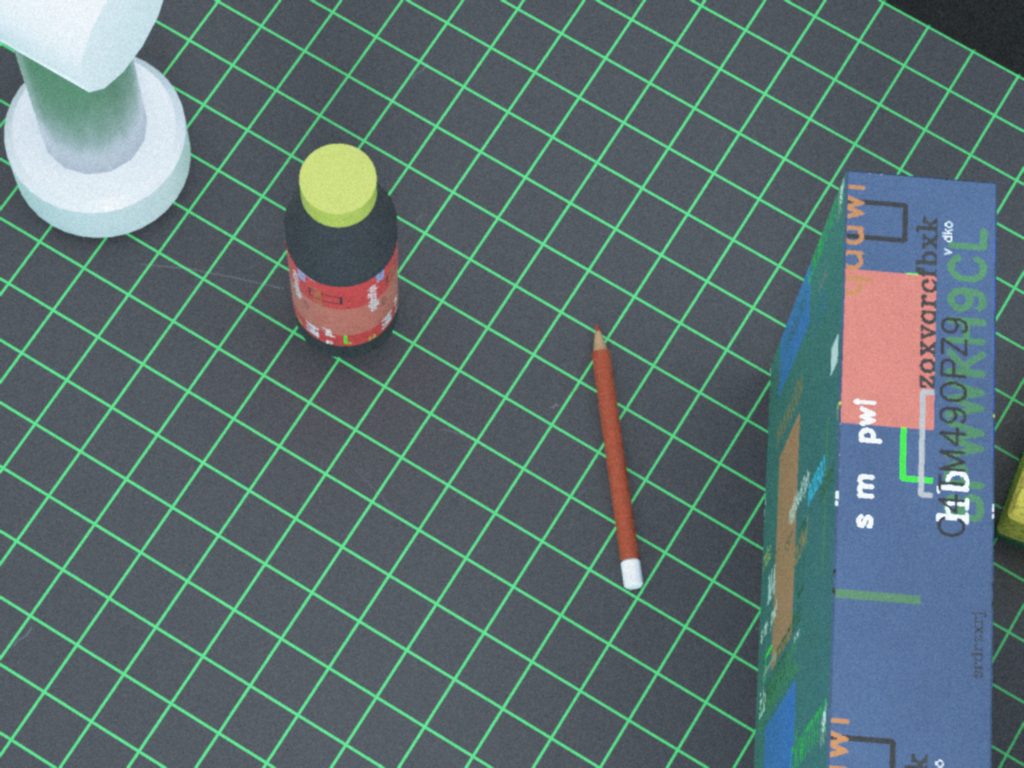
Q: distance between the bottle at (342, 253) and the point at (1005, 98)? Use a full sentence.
The segment joining the bottle at (342, 253) and the point at (1005, 98) has a length of 0.342 metres.
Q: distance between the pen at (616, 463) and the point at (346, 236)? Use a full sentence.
The segment joining the pen at (616, 463) and the point at (346, 236) has a length of 0.168 metres.
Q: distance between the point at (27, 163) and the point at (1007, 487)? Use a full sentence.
The segment joining the point at (27, 163) and the point at (1007, 487) has a length of 0.447 metres.
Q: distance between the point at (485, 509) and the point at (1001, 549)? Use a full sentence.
The segment joining the point at (485, 509) and the point at (1001, 549) has a length of 0.223 metres.
